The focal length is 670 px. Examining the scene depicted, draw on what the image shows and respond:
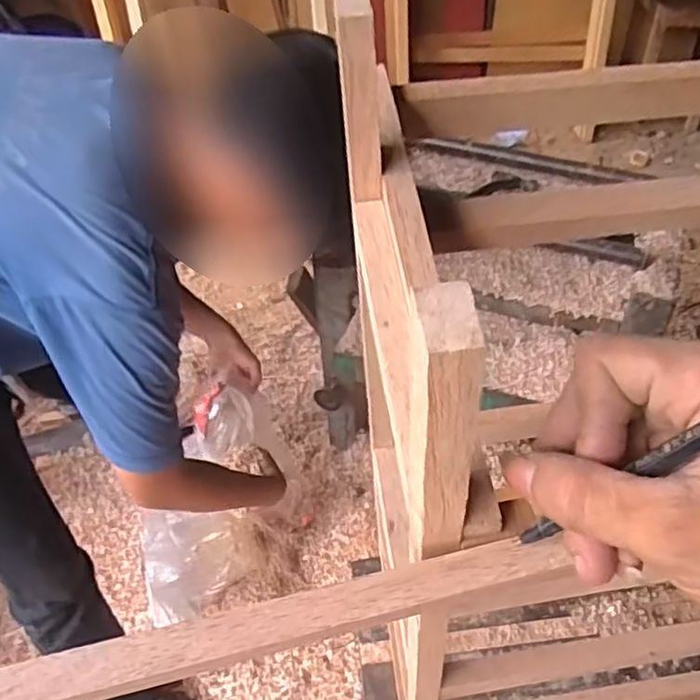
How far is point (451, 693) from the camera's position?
368 mm

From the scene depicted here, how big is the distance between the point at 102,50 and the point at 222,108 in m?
0.186

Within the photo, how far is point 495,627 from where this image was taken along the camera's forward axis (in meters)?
0.749

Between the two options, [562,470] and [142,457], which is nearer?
[562,470]

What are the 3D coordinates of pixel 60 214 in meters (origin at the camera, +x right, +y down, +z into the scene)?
(-0.284, -0.120, 0.778)

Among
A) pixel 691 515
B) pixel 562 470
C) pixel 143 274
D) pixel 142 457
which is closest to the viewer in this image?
pixel 691 515

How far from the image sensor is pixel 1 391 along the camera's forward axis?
41.89 inches

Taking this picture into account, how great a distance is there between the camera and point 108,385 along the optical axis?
83.1cm

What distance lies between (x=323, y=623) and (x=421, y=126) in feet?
1.022

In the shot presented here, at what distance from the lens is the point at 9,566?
102.0 cm

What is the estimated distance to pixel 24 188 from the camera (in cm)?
78.5

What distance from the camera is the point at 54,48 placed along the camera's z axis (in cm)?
88.4

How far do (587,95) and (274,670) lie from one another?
1.222m

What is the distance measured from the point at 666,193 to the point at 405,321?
193 millimetres

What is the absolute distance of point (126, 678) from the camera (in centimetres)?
20.6

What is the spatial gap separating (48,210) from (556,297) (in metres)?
0.790

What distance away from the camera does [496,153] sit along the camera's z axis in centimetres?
145.7

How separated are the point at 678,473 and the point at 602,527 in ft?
0.085

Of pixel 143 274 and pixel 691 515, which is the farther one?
pixel 143 274

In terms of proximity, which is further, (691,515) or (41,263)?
(41,263)

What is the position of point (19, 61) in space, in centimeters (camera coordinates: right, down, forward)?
(-33.8, -28.3, 85.6)

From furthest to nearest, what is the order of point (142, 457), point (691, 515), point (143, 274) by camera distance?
point (142, 457) → point (143, 274) → point (691, 515)

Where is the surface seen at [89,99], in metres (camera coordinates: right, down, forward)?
(-0.258, -0.238, 0.814)
